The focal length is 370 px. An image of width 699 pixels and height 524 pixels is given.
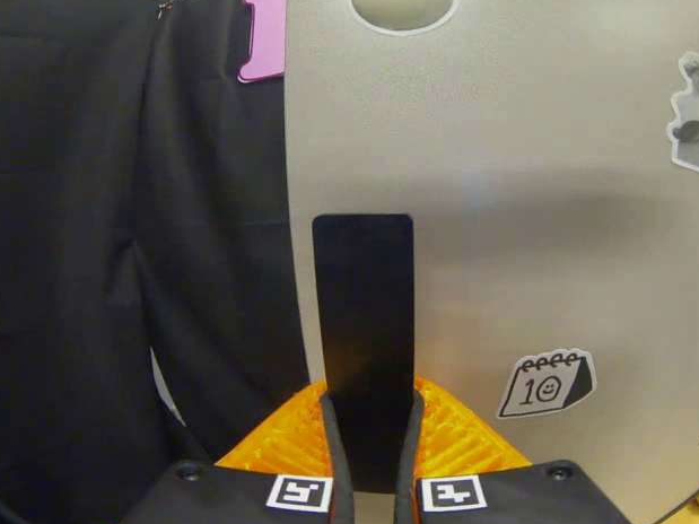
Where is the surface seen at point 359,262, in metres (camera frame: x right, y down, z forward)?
(0.003, 0.000, 0.103)

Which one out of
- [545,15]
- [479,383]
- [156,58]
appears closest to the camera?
[545,15]

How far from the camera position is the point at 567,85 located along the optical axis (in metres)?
0.09

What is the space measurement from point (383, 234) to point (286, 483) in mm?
79

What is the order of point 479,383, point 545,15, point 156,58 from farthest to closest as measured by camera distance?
point 156,58 → point 479,383 → point 545,15

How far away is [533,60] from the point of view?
9.6 centimetres

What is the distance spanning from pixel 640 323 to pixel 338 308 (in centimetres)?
11.8

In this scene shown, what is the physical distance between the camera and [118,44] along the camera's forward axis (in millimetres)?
268

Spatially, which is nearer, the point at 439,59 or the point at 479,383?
the point at 439,59

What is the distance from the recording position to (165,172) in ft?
1.13

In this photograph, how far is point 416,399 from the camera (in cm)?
11.5

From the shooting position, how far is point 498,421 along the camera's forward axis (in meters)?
0.14

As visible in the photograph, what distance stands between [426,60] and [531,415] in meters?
0.17

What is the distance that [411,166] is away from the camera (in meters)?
0.12

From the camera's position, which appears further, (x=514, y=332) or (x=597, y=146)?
(x=514, y=332)

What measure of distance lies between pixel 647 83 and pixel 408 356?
0.14m

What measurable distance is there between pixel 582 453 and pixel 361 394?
0.13 m

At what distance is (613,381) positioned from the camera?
0.382 ft

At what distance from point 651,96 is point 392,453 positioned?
0.582 feet

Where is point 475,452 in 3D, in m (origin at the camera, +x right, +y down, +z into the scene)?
(0.035, 0.063, 0.086)

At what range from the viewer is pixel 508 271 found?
0.12 meters

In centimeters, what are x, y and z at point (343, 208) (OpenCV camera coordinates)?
(-0.2, -2.2, 13.0)
